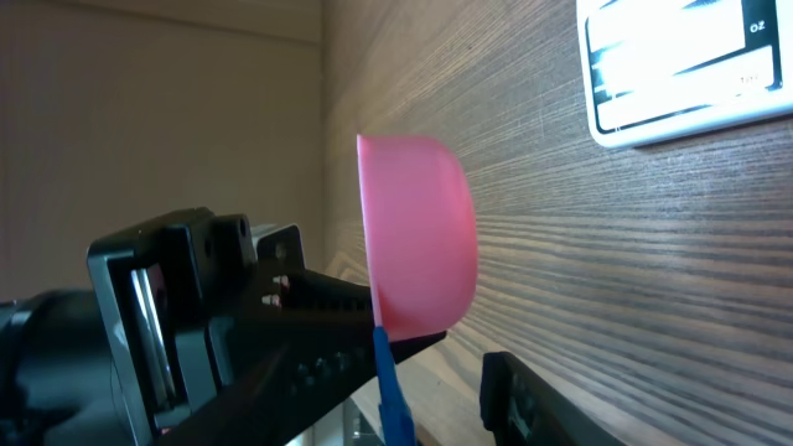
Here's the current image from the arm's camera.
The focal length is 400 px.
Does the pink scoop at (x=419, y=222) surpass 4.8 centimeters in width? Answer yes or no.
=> no
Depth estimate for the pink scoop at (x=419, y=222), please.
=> 120 millimeters
